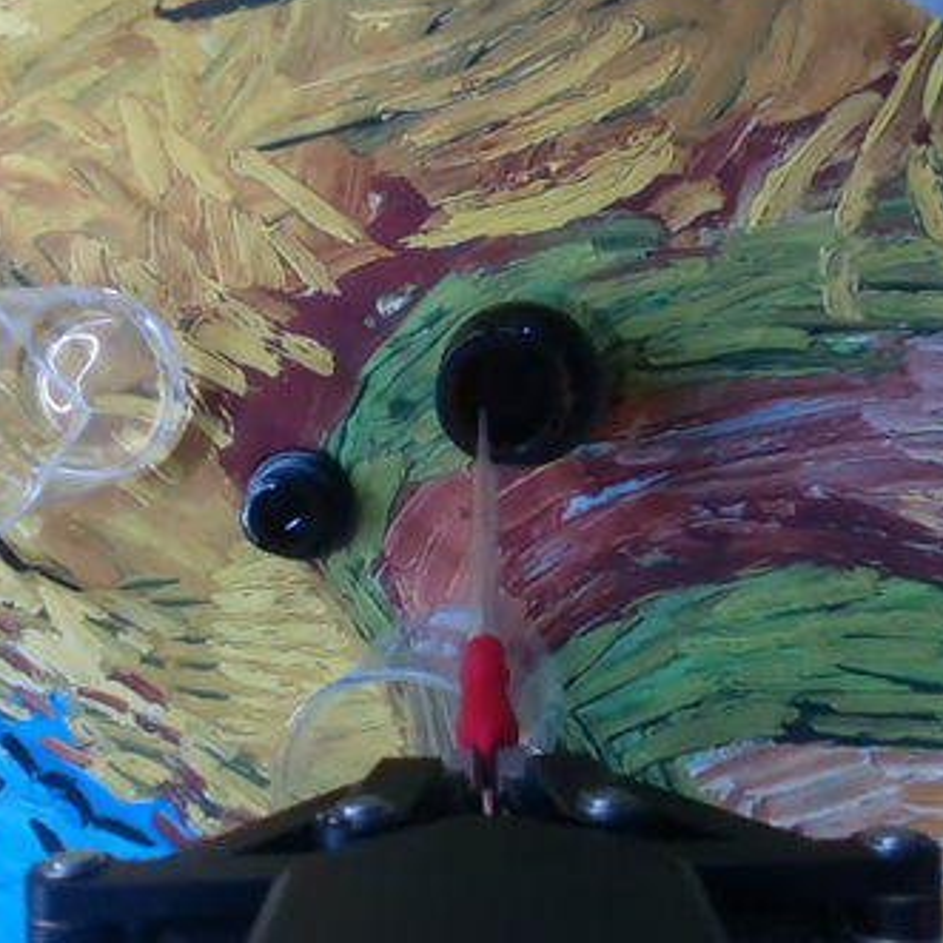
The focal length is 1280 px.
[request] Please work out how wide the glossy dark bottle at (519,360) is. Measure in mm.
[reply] 54
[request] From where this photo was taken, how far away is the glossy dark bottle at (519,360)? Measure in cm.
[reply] 39.4
